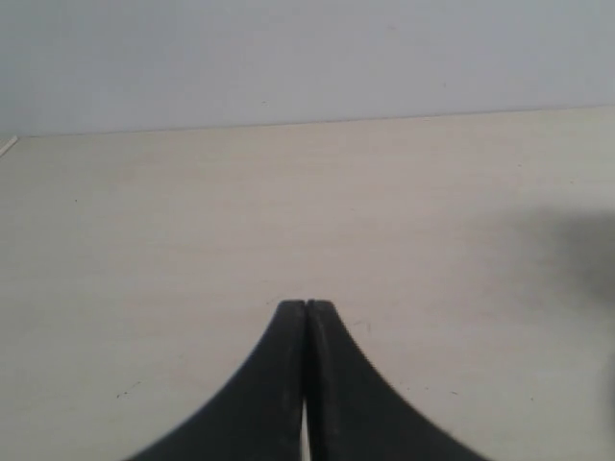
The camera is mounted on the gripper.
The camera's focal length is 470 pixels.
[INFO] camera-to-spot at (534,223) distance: 452 mm
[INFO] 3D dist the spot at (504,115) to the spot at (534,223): 256 mm
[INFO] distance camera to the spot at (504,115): 657 mm
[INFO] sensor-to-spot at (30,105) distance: 635 mm
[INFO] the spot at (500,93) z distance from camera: 650 mm
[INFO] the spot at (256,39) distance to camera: 592 mm
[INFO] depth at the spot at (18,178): 566 mm
